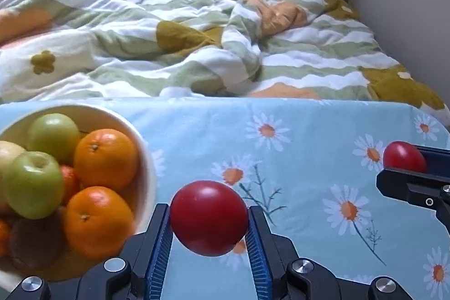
If the robot was trying to centre the fruit-filled white bowl near (138, 194), did its aim overshoot to the right? yes
If you had to point to where the fruit-filled white bowl near (138, 194) is, would you point right or left of centre? left
